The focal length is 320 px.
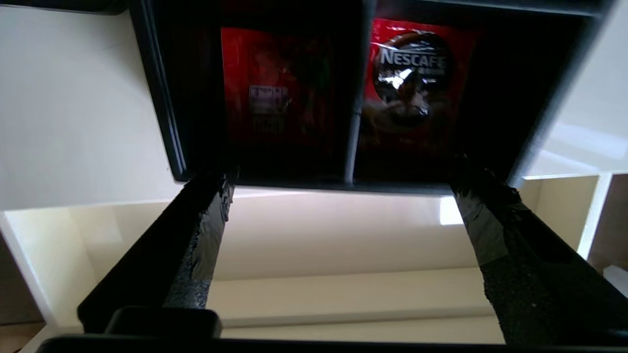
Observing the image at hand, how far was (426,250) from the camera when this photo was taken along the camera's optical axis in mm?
369

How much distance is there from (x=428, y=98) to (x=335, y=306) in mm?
261

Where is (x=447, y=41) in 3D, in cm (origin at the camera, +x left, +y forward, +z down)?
(-7.1, 16.9, -7.4)

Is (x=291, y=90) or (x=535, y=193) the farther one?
(x=535, y=193)

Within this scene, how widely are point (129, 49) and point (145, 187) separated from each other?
85mm

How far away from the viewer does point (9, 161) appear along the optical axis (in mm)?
199

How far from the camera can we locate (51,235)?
327 mm

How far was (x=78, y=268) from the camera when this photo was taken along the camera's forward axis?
362mm

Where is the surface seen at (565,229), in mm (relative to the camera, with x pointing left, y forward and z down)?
(-240, 297, 49)

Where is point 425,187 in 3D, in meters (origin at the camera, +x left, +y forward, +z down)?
(-0.051, 0.147, 0.004)

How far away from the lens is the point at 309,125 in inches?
7.42

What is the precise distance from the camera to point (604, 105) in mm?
189

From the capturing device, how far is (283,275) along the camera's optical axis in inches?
15.30

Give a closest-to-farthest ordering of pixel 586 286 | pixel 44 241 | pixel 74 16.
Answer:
pixel 586 286, pixel 74 16, pixel 44 241

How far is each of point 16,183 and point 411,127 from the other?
0.845 ft

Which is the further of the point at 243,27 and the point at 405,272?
the point at 405,272

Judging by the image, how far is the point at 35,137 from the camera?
193mm

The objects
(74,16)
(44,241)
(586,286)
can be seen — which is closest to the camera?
(586,286)

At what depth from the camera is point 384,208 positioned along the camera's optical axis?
345 mm

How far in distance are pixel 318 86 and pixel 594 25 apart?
12.0 centimetres

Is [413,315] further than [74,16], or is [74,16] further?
[413,315]

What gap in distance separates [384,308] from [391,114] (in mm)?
247

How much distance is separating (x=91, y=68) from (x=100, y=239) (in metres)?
0.256
